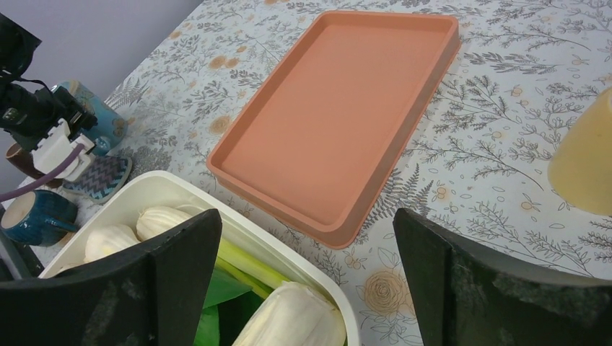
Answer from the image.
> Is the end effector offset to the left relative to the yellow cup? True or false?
True.
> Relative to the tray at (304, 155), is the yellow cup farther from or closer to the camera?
Closer.
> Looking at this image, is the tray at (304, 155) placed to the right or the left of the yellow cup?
Left.
